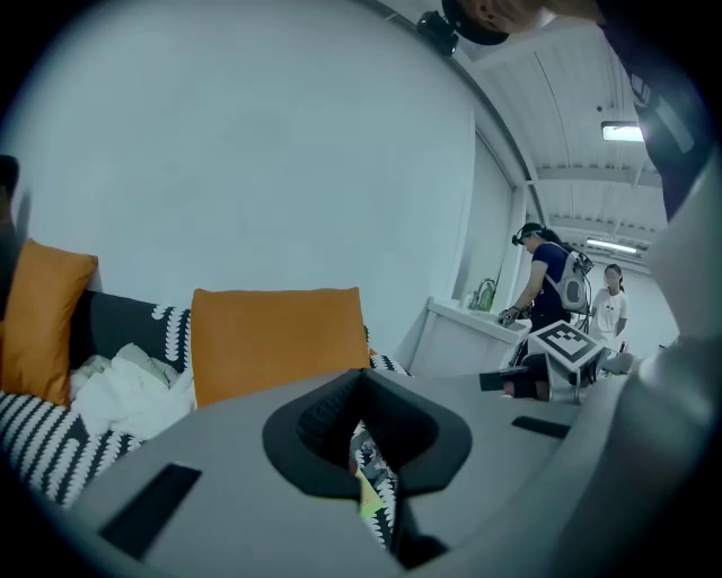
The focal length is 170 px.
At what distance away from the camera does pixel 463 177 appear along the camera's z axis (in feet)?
3.150

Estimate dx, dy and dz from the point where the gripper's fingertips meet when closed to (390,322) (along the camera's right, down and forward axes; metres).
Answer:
(0.152, 0.143, 0.774)

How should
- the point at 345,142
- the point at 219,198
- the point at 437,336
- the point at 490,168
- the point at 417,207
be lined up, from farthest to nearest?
the point at 490,168 → the point at 437,336 → the point at 417,207 → the point at 345,142 → the point at 219,198

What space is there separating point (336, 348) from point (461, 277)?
4.520ft

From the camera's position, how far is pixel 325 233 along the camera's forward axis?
0.627 meters

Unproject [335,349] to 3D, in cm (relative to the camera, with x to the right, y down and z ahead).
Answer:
(-7.6, 19.5, 49.6)

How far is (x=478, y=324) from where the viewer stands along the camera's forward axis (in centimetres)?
72.2

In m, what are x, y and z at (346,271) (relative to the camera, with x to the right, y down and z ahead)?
(-0.057, -0.057, 0.702)

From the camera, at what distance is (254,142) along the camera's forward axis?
43.2cm

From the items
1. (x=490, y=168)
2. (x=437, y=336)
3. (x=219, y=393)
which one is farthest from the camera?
(x=490, y=168)

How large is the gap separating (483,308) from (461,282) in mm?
307

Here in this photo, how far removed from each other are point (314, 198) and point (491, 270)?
7.173 feet

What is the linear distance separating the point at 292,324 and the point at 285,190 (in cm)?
45.8

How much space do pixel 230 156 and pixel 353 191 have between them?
474 mm

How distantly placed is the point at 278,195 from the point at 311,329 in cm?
46.5

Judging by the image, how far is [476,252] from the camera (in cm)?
149.9

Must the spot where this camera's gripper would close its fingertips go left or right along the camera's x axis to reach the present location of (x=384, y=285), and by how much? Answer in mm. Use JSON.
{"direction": "right", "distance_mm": 104}

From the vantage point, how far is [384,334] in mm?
881

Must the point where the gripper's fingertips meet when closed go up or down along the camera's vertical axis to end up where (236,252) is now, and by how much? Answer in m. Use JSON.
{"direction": "up", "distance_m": 0.164}

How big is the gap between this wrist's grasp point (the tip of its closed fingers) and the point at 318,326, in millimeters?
427

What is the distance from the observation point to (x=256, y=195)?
0.486 metres

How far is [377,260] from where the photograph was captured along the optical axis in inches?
30.06

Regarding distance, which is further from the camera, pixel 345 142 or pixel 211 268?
pixel 345 142

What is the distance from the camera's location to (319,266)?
64.5 centimetres

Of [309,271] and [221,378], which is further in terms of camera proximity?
[309,271]

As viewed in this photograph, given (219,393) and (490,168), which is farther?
(490,168)

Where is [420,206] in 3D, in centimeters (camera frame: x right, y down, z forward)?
(31.1, -41.6, 82.1)
